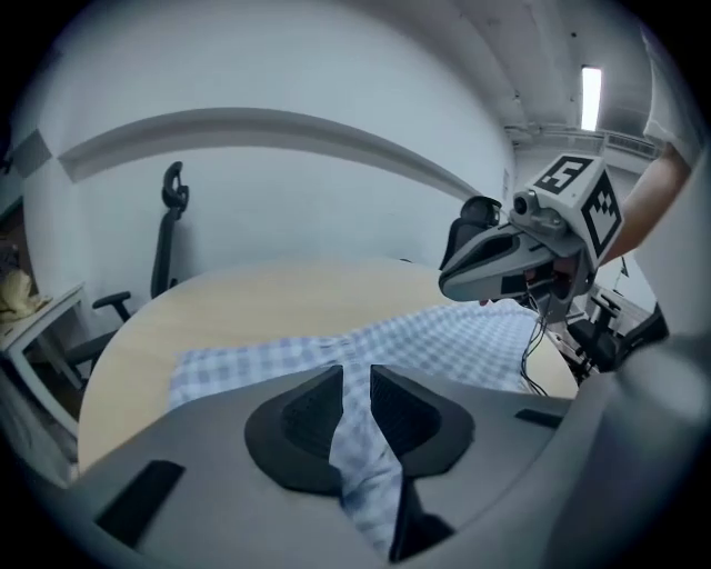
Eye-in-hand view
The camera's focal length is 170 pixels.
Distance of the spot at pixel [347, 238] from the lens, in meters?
1.187 meters

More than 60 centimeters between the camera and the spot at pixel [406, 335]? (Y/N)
N

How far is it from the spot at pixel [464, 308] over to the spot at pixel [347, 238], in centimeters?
97.8 centimeters

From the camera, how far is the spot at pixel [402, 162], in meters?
1.206 meters

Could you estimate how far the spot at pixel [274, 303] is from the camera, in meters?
0.327 meters

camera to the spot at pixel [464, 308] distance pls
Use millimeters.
346 millimeters

